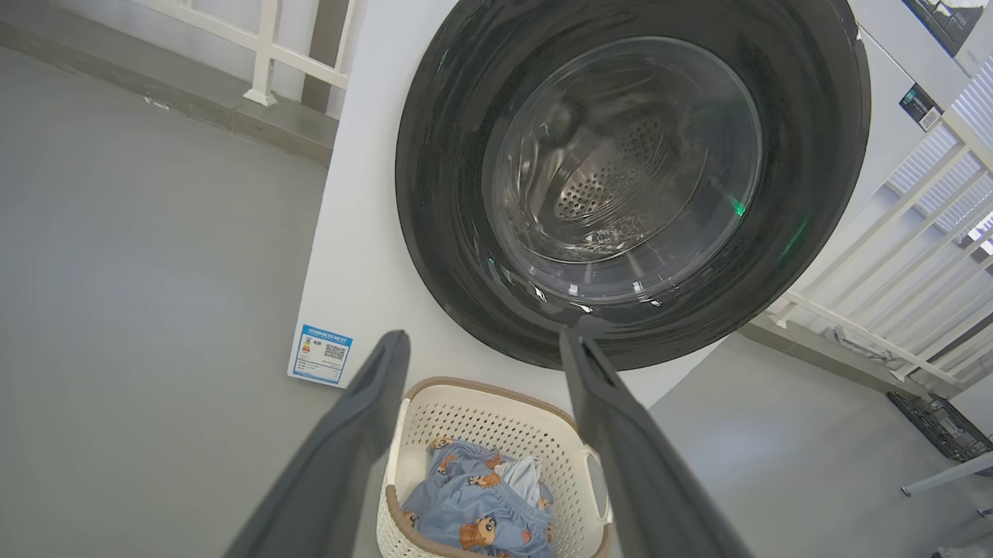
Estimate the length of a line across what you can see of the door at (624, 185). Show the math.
Physical span ≈ 44.4 cm
Endpoints: (396, 185), (854, 185)
Span in the image = 854 - 396 = 458 px
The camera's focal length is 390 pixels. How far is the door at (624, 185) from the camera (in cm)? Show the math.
Depth = focal length · physical span / span in the image = 390 · 44.4 / 458 = 37.8 cm
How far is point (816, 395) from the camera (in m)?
1.377
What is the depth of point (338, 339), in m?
0.495
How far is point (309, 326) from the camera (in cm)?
48.2
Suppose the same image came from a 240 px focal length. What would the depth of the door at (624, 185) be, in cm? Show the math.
Depth = focal length · physical span / span in the image = 240 · 44.4 / 458 = 23.3 cm
